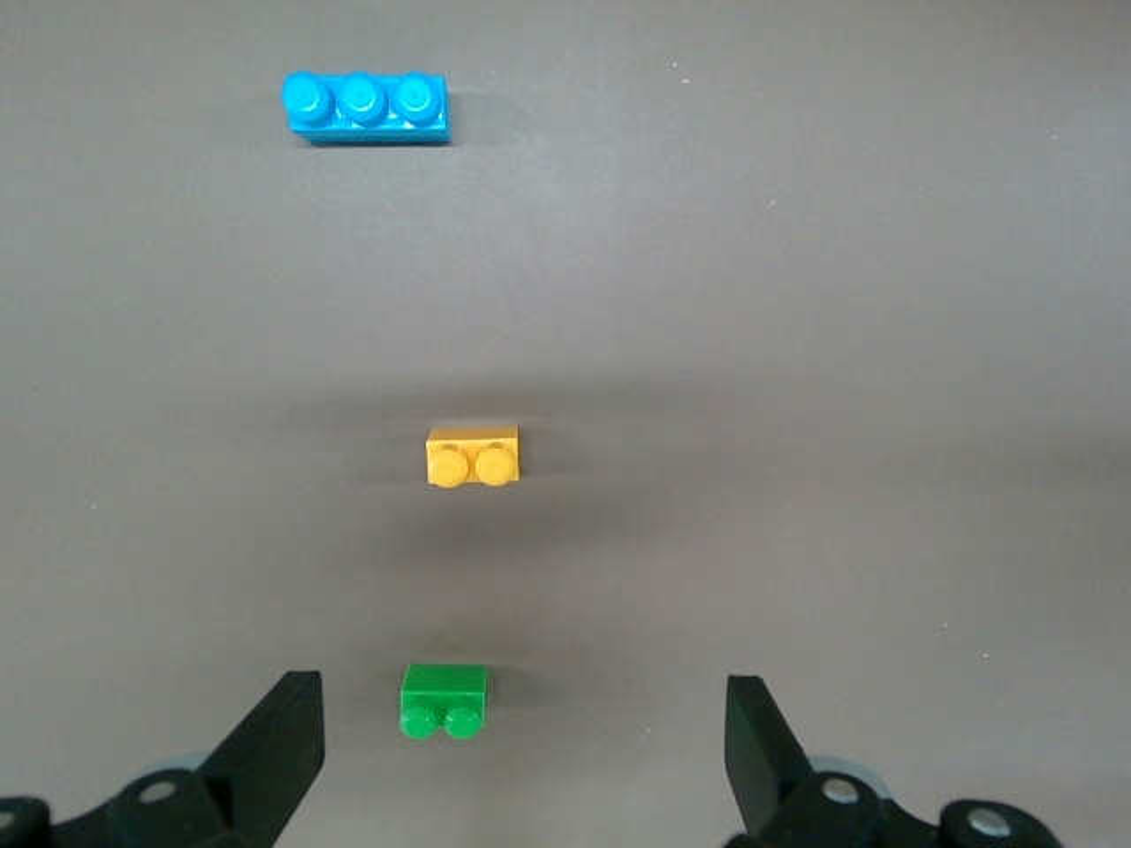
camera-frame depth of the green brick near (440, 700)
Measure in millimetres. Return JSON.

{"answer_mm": 510}

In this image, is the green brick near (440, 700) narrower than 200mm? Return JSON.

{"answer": true}

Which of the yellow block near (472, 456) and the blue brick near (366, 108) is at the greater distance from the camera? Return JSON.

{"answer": "yellow block"}

